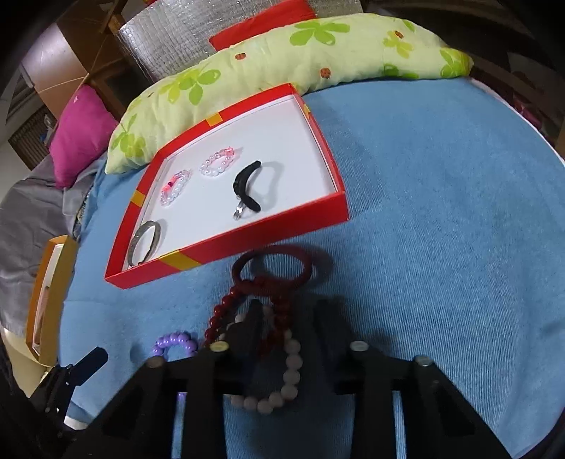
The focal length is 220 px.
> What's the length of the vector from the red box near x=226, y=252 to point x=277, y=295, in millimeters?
58
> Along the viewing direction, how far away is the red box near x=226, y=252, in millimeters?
161
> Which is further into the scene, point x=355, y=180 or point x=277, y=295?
point x=355, y=180
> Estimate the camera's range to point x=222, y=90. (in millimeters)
278
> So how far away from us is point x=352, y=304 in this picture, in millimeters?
120
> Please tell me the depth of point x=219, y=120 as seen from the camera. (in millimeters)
302
